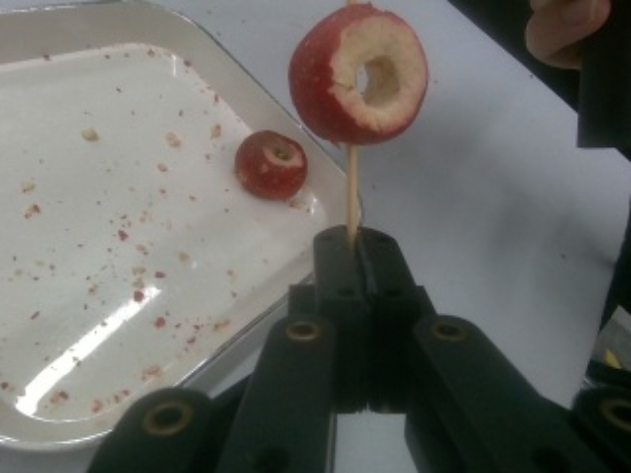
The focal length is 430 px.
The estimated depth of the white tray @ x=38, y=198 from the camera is 5.4 inches.
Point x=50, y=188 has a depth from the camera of 5.6 inches.
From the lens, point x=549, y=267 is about 9.9 inches away.
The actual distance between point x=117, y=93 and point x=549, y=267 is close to 9.6 inches.
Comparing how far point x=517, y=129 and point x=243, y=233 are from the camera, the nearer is point x=243, y=233.
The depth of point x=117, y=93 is 7.0 inches.
